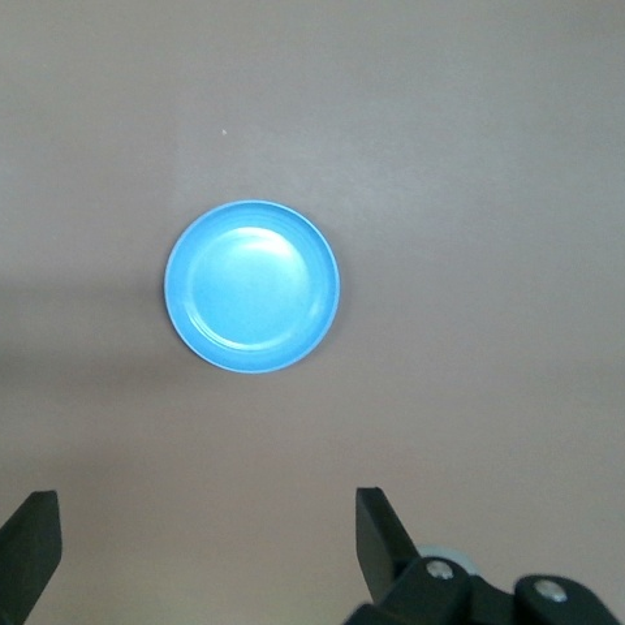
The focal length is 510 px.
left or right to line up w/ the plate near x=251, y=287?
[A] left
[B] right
B
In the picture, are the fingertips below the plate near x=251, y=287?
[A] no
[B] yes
B
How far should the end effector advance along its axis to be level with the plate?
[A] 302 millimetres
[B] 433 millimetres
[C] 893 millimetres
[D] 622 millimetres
B
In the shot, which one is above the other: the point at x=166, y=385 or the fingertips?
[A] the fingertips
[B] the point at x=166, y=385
B
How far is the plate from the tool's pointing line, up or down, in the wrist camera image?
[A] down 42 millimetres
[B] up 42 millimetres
B
